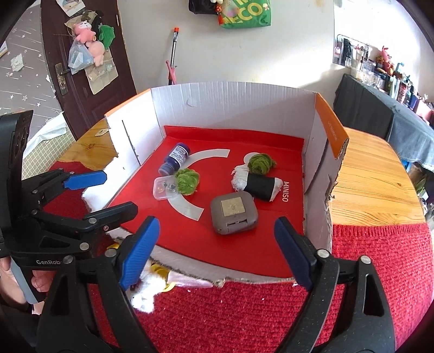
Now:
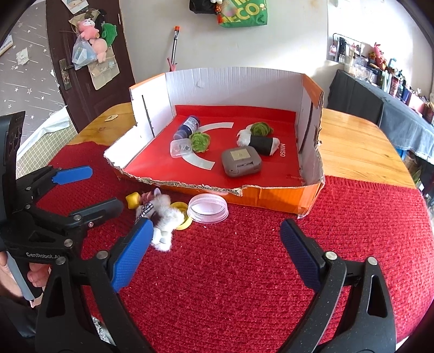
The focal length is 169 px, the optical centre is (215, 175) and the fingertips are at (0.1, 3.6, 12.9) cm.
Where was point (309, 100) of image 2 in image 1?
[323, 132]
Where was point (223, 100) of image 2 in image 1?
[218, 122]
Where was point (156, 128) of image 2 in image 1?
[142, 155]
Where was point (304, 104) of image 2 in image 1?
[315, 131]
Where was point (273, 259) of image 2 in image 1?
[259, 329]
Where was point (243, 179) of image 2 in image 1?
[234, 237]
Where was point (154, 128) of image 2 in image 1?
[140, 155]
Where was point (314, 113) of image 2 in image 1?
[329, 156]
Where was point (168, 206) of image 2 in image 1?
[148, 270]
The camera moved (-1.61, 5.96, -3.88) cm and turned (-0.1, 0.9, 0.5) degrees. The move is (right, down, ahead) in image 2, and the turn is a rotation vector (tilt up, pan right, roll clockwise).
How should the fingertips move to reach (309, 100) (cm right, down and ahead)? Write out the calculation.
Match in image 1: (323, 132)
Lens distortion: too large to triangulate
Depth ≈ 19.6 cm
Right of the camera ≈ 13.3 cm
Down from the camera ≈ -10.6 cm
Offset = (right, down, depth) - fingertips = (13.3, -10.6, 19.6) - (0.1, 3.6, 12.9) = (13.2, -14.2, 6.7) cm
Between the fingers? no
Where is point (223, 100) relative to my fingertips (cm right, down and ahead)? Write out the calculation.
Match in image 1: (218, 122)
Lens distortion: too large to triangulate
Depth ≈ 31.5 cm
Right of the camera ≈ 1.5 cm
Down from the camera ≈ -14.9 cm
Offset = (right, down, depth) - fingertips = (1.5, -14.9, 31.5) - (0.1, 3.6, 12.9) = (1.4, -18.5, 18.6) cm
Between the fingers? no
